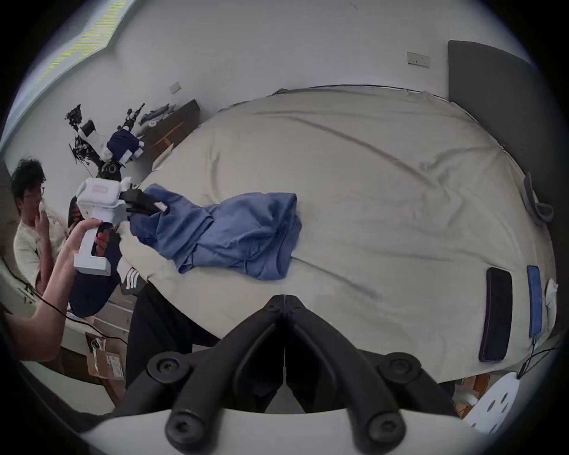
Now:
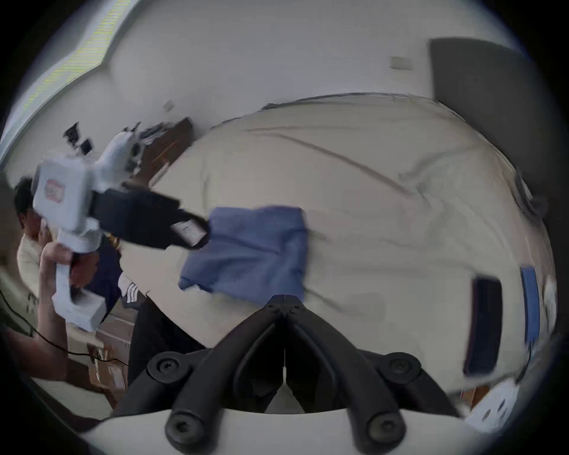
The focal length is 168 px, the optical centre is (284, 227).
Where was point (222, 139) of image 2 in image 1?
[231, 122]
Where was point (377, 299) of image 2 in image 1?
[403, 286]
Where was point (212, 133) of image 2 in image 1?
[220, 116]
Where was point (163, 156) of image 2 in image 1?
[168, 138]
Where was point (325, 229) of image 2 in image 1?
[348, 212]
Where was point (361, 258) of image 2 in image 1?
[387, 243]
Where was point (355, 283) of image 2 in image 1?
[382, 269]
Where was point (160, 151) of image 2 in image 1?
[164, 133]
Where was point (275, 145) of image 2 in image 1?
[289, 128]
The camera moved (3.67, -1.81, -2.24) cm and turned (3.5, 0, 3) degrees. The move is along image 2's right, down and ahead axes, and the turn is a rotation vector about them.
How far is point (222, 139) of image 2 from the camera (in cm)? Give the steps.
In image 1: (231, 122)
Lens distortion: too large to triangulate
Depth ≈ 93.2 cm
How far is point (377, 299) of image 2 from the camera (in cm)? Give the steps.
In image 1: (403, 286)
Lens distortion: too large to triangulate
Depth ≈ 20.3 cm
